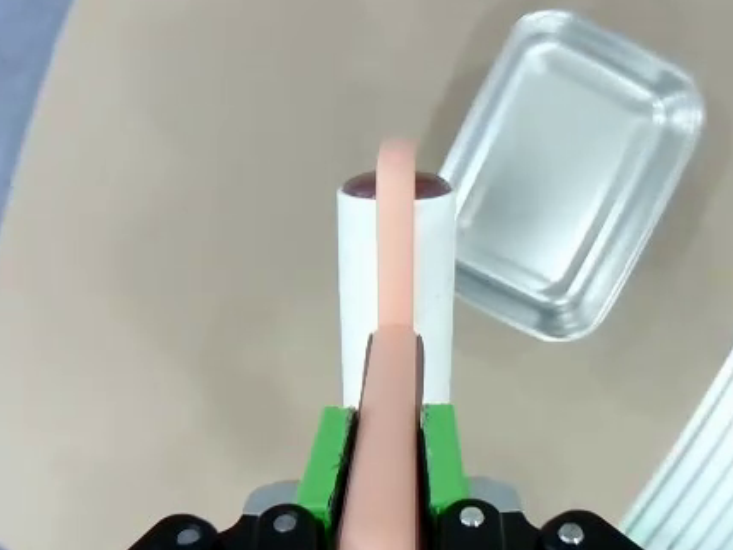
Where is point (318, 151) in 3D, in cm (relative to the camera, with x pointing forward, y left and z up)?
(43.5, 3.4, 8.8)

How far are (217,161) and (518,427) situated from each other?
0.299 m

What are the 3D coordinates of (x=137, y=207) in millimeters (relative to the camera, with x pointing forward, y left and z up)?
(471, 183, 54)

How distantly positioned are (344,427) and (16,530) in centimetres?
62.8

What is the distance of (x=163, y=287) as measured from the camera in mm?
478

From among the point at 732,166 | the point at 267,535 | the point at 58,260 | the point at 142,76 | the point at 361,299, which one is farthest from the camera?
the point at 58,260

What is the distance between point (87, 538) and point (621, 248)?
0.557 m

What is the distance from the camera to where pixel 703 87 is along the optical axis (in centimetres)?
37.1

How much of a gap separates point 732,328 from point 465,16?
0.293 m

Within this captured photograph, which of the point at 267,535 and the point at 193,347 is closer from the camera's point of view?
the point at 267,535

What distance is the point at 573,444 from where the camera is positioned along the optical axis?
17.10 inches

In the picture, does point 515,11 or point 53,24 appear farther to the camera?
point 53,24

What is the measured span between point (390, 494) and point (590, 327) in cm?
27.1

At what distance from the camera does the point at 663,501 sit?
1.882 feet

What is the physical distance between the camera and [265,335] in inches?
18.41

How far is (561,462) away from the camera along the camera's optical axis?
0.439 metres

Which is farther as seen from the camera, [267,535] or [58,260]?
[58,260]

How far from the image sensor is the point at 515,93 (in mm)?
393

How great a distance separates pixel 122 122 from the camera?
1.520 ft

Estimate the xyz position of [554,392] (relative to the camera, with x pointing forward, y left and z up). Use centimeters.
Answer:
(43.1, -13.6, -8.5)

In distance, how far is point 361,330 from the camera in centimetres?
22.3

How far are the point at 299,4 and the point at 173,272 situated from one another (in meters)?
0.226

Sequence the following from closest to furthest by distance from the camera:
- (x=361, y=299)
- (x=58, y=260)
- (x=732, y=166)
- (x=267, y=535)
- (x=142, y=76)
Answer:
1. (x=267, y=535)
2. (x=361, y=299)
3. (x=732, y=166)
4. (x=142, y=76)
5. (x=58, y=260)
